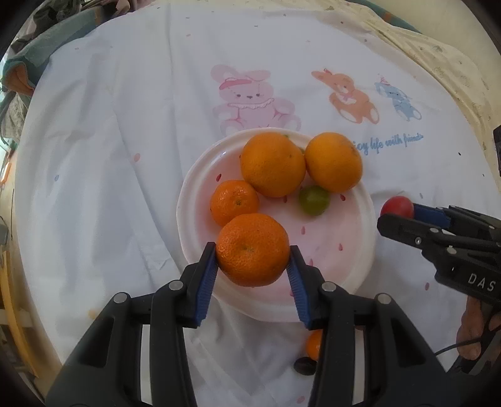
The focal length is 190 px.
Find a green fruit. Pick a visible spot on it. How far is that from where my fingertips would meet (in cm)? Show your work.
Where the fingertips would meet: at (251, 250), depth ≈ 13.1 cm
Green fruit: at (313, 198), depth ≈ 18.2 cm
Forward = object depth − fingertip depth = 18.2 − 13.1 = 5.1 cm
Right of the fingertips ≈ 6.2 cm
Down from the fingertips ≈ -3.7 cm
Distance = √(forward² + right² + down²) = √(5.1² + 6.2² + (-3.7)²) = 8.8 cm
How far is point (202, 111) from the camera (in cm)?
21.7
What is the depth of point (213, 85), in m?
0.238
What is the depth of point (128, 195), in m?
0.165
